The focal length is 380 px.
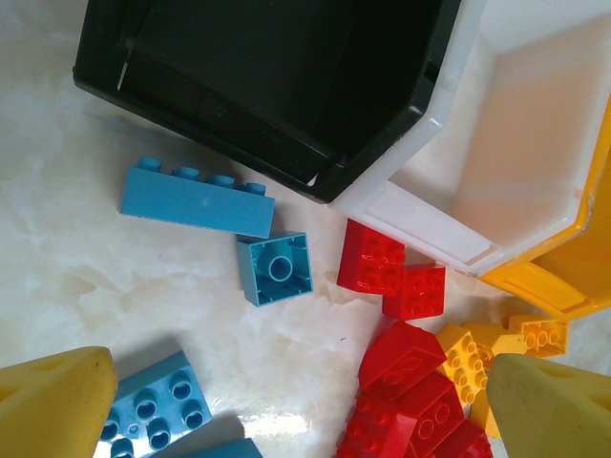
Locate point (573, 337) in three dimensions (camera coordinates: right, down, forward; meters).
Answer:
(0.264, 0.101, 0.358)

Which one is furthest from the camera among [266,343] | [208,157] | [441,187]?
[441,187]

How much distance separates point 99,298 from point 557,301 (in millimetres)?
304

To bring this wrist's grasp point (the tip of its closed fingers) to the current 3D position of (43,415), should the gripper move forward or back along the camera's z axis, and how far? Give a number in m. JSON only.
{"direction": "back", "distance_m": 0.024}

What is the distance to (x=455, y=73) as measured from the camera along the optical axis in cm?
15.5

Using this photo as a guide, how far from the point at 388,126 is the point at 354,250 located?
84 millimetres

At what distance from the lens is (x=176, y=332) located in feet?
0.616

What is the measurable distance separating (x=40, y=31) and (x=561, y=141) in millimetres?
271

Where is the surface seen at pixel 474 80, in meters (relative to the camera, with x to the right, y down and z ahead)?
(0.128, -0.110, 0.271)

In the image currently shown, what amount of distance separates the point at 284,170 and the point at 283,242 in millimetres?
43

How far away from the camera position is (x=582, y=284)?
285 millimetres

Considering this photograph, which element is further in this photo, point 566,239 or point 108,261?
point 566,239

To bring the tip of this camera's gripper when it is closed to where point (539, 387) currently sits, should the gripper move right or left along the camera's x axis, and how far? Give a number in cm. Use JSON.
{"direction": "right", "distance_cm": 4.8}

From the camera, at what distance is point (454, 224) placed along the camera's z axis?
214 mm

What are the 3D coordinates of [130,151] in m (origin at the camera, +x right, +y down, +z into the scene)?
(-0.078, -0.038, 0.173)

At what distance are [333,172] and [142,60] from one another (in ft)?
0.292

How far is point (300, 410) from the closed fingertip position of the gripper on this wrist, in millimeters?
148

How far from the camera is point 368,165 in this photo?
6.69 inches

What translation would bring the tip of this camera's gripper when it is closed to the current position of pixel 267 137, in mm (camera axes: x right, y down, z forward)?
(-14, -75, 67)

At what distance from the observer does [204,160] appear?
0.189m

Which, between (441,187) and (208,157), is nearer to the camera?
(208,157)

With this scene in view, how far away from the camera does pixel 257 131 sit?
15.8cm

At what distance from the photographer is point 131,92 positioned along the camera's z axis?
142 millimetres

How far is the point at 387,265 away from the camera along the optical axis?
0.730ft

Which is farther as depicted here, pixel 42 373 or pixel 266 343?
pixel 266 343

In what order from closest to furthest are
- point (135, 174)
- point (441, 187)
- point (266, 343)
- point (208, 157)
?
point (135, 174), point (208, 157), point (266, 343), point (441, 187)

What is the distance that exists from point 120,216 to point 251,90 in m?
0.091
